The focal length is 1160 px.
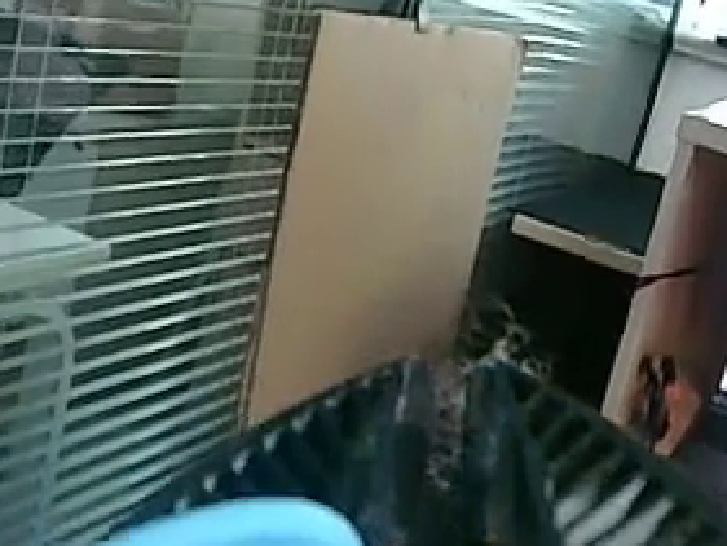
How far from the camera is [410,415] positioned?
0.122 m

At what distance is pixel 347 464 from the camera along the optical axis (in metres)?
0.113

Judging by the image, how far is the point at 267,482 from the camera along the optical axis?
111 millimetres

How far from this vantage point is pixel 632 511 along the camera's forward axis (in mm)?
102

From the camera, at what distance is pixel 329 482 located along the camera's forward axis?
0.365 ft
